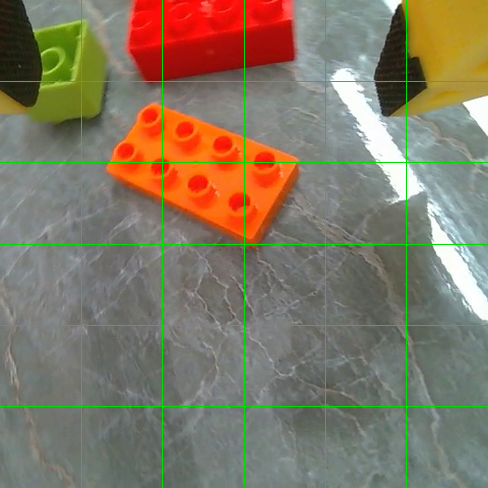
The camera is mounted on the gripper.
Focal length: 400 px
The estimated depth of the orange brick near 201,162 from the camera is 13.8 cm.
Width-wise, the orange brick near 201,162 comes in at 3.2 cm.
